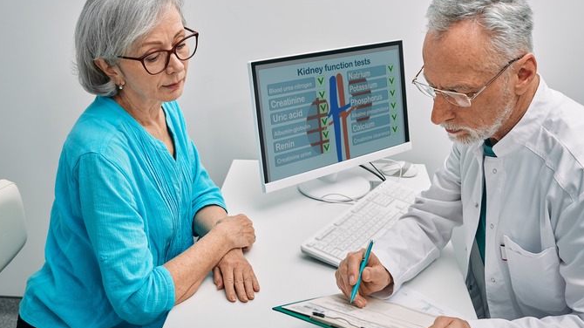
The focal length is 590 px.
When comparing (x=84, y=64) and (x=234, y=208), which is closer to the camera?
(x=84, y=64)

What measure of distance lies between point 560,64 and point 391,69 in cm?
63

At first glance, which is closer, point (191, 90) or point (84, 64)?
point (84, 64)

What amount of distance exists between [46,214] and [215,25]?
3.53 feet

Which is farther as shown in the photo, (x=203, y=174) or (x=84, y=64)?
(x=203, y=174)

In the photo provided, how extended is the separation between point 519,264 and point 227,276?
25.9 inches

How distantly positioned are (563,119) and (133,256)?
964mm

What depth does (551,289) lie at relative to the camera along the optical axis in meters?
1.23

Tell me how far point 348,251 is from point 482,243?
1.14ft

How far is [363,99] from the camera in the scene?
186cm

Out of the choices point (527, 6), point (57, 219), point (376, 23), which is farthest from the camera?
point (376, 23)

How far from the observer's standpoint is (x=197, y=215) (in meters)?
1.66

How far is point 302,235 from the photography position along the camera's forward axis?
5.35 ft

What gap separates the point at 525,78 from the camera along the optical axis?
1222mm

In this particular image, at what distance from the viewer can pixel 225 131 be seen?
7.39 ft

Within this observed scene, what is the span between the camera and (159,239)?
1.48m

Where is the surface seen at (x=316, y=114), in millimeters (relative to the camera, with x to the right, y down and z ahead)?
(75, -149, 1782)

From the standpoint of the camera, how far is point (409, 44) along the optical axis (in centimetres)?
210

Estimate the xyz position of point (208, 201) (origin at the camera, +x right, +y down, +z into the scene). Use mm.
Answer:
(-237, 108, 1676)

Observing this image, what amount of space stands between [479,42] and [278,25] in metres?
1.04

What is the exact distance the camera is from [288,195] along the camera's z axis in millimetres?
1884

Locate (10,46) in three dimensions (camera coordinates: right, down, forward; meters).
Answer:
(-1.04, -0.44, 2.20)

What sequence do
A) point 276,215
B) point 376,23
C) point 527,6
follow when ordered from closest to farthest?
point 527,6
point 276,215
point 376,23
